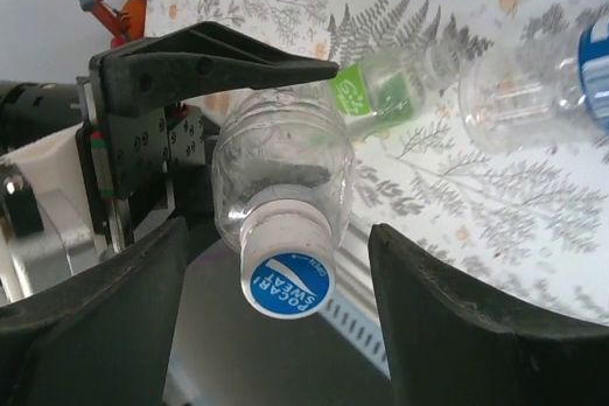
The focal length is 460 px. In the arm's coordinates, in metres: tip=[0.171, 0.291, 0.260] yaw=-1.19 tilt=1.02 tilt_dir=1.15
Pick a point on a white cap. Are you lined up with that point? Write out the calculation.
White cap: at (286, 233)
Going straight down, the gripper lands at: (276, 229)
Offset right in the picture ≈ 0.011 m
Offset up in the picture ≈ 0.003 m
Picture right, in the arm's axes = (cos(yaw), sin(yaw)) = (cos(-1.19), sin(-1.19)) = (0.372, -0.928)
Picture up, in the arm's axes = (-sin(yaw), cos(yaw)) = (0.928, 0.372)
Move = offset right × picture right + offset up × picture up = 0.011 × (0.372, -0.928) + 0.003 × (0.928, 0.372) = (0.007, -0.009) m
New position = tip + move = (0.171, 0.291) + (0.007, -0.009) = (0.178, 0.282) m
Distance to move = √(0.007² + (-0.009)²) = 0.011 m
Lined up (within 0.02 m)? 0.011 < 0.02, so yes
